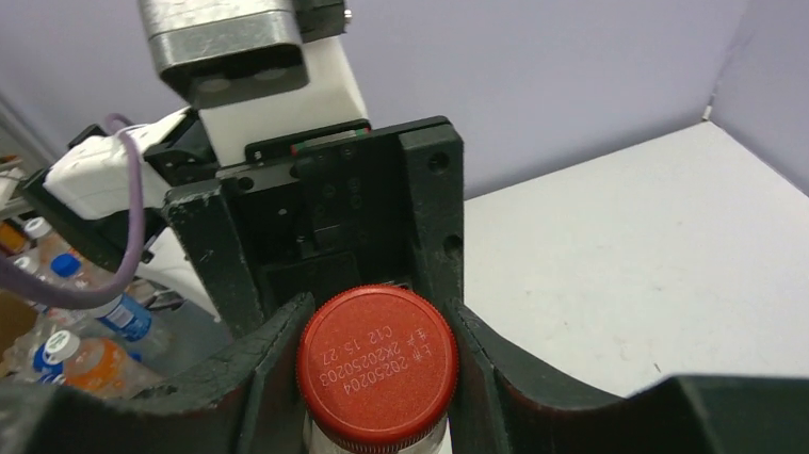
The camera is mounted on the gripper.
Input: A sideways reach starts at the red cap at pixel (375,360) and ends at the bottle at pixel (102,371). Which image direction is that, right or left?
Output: left
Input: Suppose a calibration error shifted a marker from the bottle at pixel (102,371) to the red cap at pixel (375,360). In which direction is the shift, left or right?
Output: right
